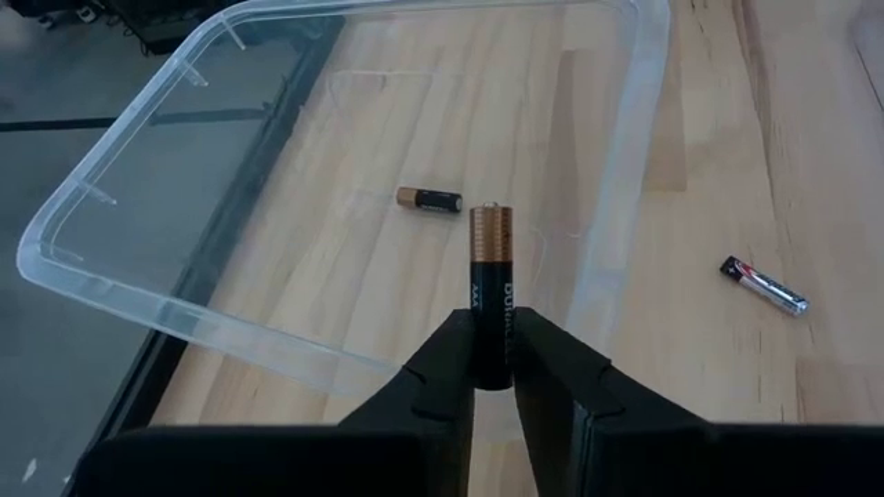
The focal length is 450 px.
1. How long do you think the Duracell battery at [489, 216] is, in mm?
43mm
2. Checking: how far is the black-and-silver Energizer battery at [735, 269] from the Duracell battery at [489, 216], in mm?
215mm
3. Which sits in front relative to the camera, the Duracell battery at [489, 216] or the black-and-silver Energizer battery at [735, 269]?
the Duracell battery
